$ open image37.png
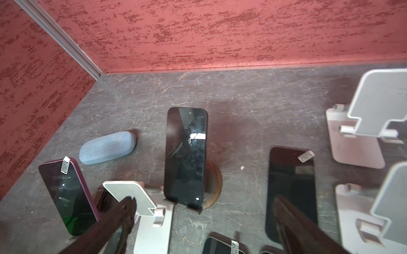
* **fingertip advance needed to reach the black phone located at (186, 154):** 12.1 cm
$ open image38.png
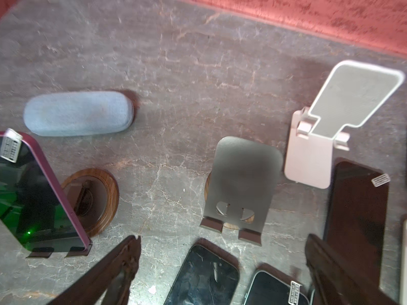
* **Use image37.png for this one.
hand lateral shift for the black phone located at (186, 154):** 2.1 cm to the left
